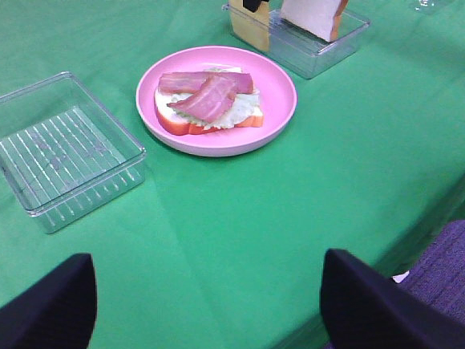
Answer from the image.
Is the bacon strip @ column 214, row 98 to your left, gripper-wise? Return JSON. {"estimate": false}
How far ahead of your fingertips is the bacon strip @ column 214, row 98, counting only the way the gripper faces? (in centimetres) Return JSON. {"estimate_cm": 39.8}
